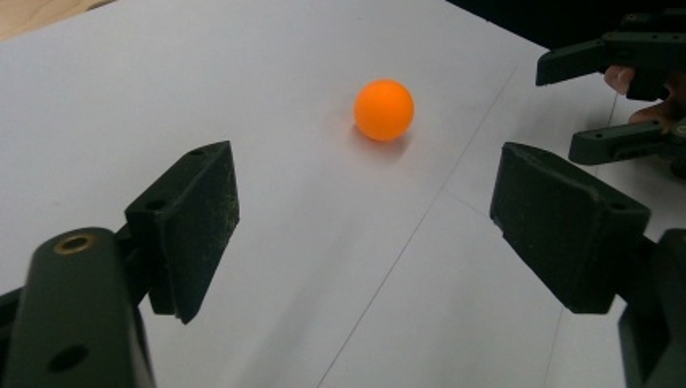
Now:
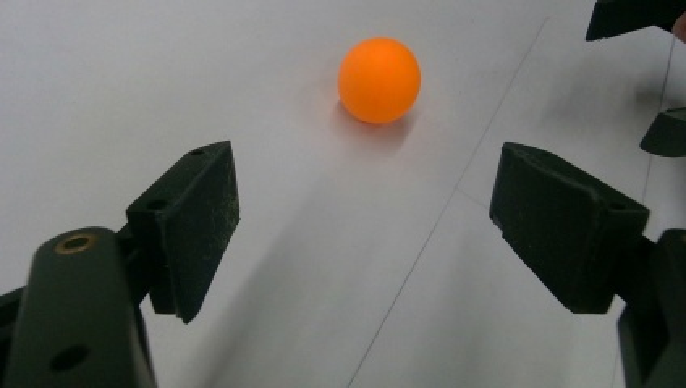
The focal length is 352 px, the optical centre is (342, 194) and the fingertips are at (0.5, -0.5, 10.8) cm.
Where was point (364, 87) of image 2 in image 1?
[372, 113]
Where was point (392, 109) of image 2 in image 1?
[393, 129]
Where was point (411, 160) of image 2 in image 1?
[408, 169]
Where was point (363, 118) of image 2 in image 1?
[371, 136]
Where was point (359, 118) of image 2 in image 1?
[369, 136]
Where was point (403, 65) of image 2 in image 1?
[402, 98]
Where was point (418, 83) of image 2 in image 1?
[412, 111]
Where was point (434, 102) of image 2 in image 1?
[426, 126]
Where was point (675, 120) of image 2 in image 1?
[586, 139]
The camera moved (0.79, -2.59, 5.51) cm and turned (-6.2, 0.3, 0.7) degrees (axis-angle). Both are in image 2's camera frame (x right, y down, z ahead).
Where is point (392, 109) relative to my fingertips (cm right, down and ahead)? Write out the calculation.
In image 1: (393, 129)
Lens distortion: small
Corrected for the turn = (393, 129) rotated by (6.2, -0.3, -0.7) degrees = (391, 88)
Parallax in y = 88 − 109 = -21 px
Pixels from centre = 88 − 194 = -106 px
Depth = (focal length × move down − pixels from centre × move ahead) ÷ parallax = (352 × (-2.59) − (-106) × 5.51) ÷ (-21) = (-911.68 − (-584.06)) ÷ (-21) = -327.62 ÷ (-21) = 15.6 cm
Right of the camera = (x − centre x) × depth ÷ focal length = (392 − 342) × 15.6 ÷ 352 = 2.2 cm
Down from the camera = (y − centre y) × depth ÷ focal length = (109 − 194) × 15.6 ÷ 352 = -3.8 cm
From the fingertips = (right, down, depth) − fingertips = (2.2, -3.8, 15.6) − (0.5, -0.5, 10.8) = (1.7, -3.3, 4.8) cm
If I closed now, would that point be between the fingertips? no
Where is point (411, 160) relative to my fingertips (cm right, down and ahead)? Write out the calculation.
In image 1: (408, 169)
Lens distortion: small
Corrected for the turn = (408, 169) rotated by (6.2, -0.3, -0.7) degrees = (406, 130)
Parallax in y = 130 − 160 = -30 px
Pixels from centre = 130 − 194 = -64 px
Depth = (focal length × move down − pixels from centre × move ahead) ÷ parallax = (352 × (-2.59) − (-64) × 5.51) ÷ (-30) = (-911.68 − (-352.64)) ÷ (-30) = -559.04 ÷ (-30) = 18.6 cm
Right of the camera = (x − centre x) × depth ÷ focal length = (411 − 342) × 18.6 ÷ 352 = 3.6 cm
Down from the camera = (y − centre y) × depth ÷ focal length = (160 − 194) × 18.6 ÷ 352 = -1.8 cm
From the fingertips = (right, down, depth) − fingertips = (3.6, -1.8, 18.6) − (0.5, -0.5, 10.8) = (3.1, -1.3, 7.8) cm
If I closed now, would that point be between the fingertips? no
